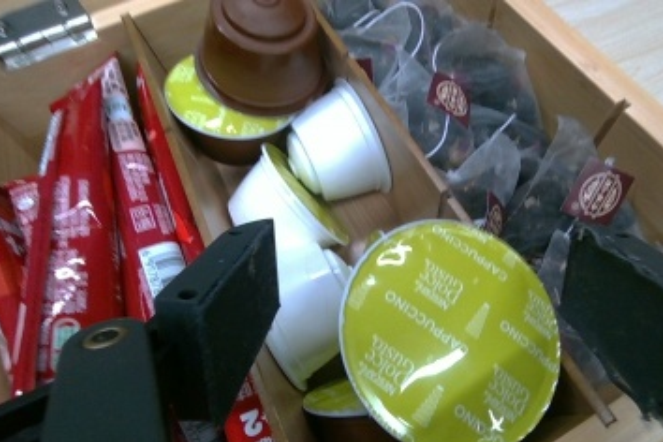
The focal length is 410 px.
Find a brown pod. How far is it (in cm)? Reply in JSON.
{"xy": [261, 68], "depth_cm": 14.8}
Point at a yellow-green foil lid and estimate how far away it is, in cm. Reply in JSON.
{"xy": [450, 334], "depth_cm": 9.2}
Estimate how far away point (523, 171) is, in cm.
15.5
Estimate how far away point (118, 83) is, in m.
0.163
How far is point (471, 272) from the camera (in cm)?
9.9
